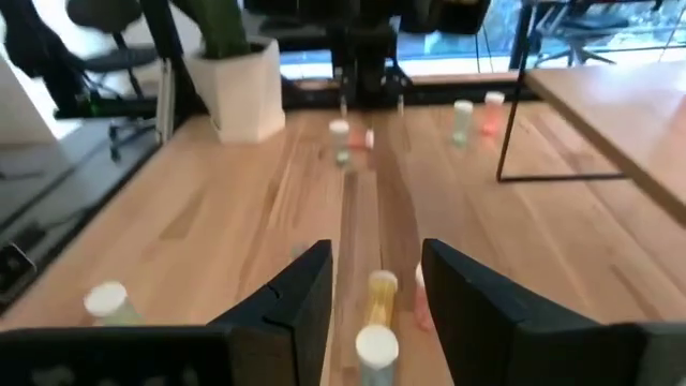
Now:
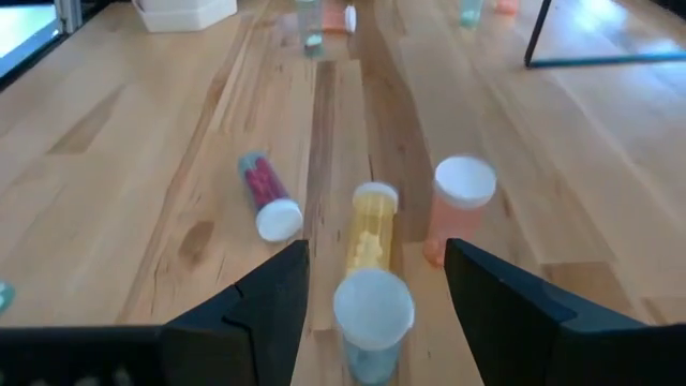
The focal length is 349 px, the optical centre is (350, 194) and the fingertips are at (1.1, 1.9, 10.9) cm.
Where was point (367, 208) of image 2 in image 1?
[377, 288]
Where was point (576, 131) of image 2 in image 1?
[528, 234]
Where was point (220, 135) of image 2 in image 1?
[276, 230]
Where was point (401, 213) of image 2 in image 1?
[399, 293]
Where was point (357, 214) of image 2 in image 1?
[370, 292]
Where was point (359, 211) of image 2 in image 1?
[371, 290]
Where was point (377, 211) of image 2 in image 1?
[383, 291]
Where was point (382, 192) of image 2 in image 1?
[387, 277]
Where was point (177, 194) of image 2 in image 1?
[248, 276]
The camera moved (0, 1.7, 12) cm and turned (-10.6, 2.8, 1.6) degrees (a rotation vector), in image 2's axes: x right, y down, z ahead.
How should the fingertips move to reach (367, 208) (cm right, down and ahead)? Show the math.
Match in image 1: (377, 288)
Lens distortion: small
With the camera's turn undone = (377, 288) rotated by (10.6, -2.8, -1.6) degrees = (361, 221)
Parallax in y = 221 - 208 = 13 px
Pixels from centre = 221 - 194 = 27 px
Depth = (focal length × move down - pixels from centre × move ahead) / parallax = (349 × 1.7 - 27 × 12) / 13 = (593.3 - 324) / 13 = 269.3 / 13 = 20.7 cm
Right of the camera = (x - centre x) × depth / focal length = (367 - 350) × 20.7 / 349 = 1.0 cm
Down from the camera = (y - centre y) × depth / focal length = (208 - 194) × 20.7 / 349 = 0.8 cm
From the fingertips = (right, down, depth) - fingertips = (1.0, 0.8, 20.7) - (1.1, 1.9, 10.9) = (-0.1, -1.1, 9.8) cm
Between the fingers? no
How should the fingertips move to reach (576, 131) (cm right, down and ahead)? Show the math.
Match in image 1: (528, 234)
Lens distortion: small
With the camera's turn undone = (528, 234) rotated by (10.6, -2.8, -1.6) degrees = (507, 164)
Parallax in x = 507 - 576 = -69 px
Pixels from centre = 507 - 350 = 157 px
Depth = (focal length × move right - pixels from centre × move ahead) / parallax = (349 × 0 - 157 × 12) / (-69) = (0 - 1884) / (-69) = -1884 / (-69) = 27.3 cm
Right of the camera ≈ 17.9 cm
Down from the camera ≈ -4.9 cm
From the fingertips = (right, down, depth) - fingertips = (17.9, -4.9, 27.3) - (1.1, 1.9, 10.9) = (16.8, -6.8, 16.4) cm
Between the fingers? no
